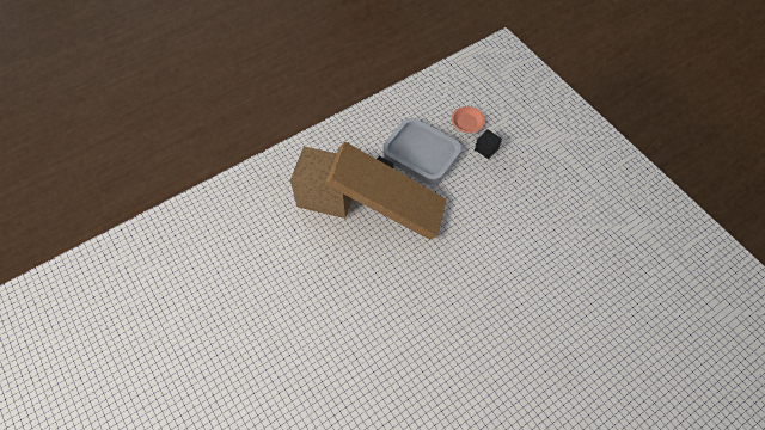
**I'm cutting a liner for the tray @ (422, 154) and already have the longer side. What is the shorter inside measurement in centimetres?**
8

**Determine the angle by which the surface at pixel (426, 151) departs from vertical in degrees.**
90

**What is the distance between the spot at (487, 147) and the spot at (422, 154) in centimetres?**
12

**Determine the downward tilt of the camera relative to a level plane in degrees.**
61

